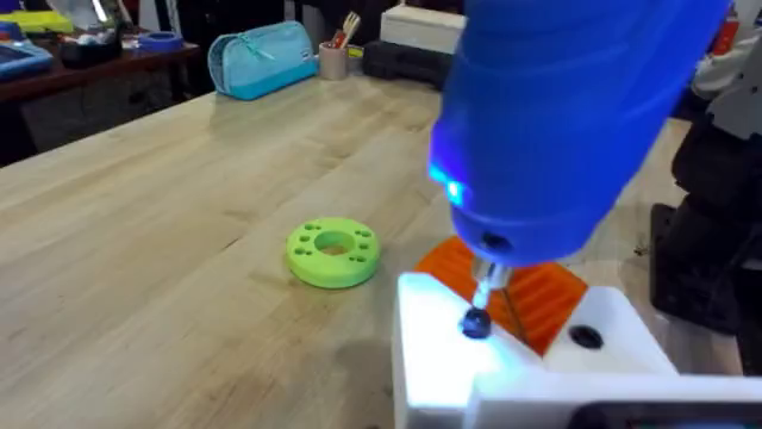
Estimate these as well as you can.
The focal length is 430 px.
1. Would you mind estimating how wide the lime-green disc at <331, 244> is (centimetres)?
Just about 8.8 centimetres.
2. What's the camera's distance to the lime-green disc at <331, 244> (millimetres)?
Depth: 442 millimetres.
